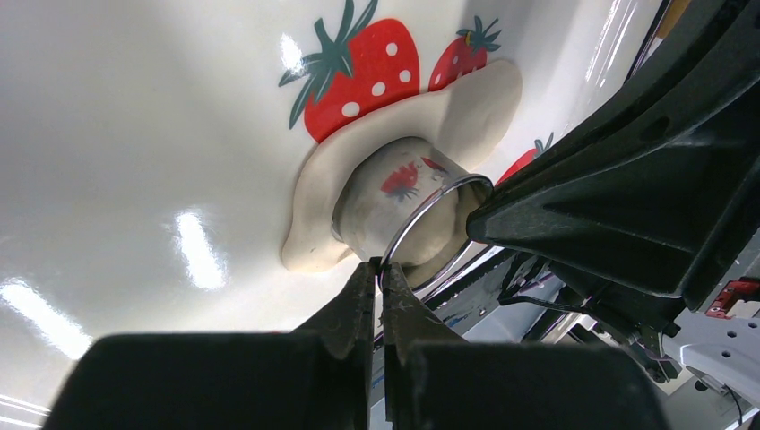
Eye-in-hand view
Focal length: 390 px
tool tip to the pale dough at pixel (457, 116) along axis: 5.7 cm
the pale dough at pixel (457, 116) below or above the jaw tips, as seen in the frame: above
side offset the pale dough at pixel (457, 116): 3.4 cm to the right
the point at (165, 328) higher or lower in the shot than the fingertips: lower
